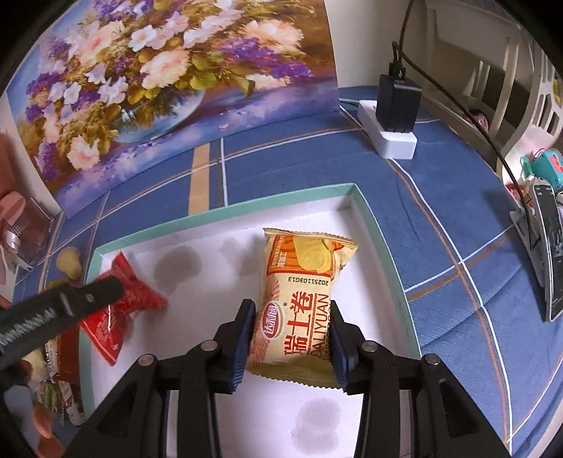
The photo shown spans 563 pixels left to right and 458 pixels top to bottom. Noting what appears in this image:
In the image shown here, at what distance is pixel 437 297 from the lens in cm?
14.4

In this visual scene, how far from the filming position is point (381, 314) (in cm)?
14.3

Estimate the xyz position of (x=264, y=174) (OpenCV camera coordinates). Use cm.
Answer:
(-2.3, -8.3, 23.6)

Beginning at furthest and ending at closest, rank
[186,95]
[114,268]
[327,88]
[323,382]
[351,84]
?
[351,84]
[327,88]
[186,95]
[114,268]
[323,382]

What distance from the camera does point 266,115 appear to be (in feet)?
0.930

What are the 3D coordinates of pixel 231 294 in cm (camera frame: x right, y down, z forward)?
(-4.3, 3.8, 16.9)

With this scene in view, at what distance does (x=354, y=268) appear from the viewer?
0.166 m

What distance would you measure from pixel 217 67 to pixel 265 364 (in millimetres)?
336

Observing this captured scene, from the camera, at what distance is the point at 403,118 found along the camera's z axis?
19.0cm

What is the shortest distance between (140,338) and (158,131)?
287 millimetres

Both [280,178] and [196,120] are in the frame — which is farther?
[196,120]

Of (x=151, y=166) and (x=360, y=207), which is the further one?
(x=151, y=166)

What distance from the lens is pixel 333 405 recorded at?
0.389 feet

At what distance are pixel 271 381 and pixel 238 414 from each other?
3.8 cm

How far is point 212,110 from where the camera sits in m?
0.258

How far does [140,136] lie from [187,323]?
29.3 centimetres

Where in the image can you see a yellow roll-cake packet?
[299, 306]

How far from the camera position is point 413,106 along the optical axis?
0.563ft
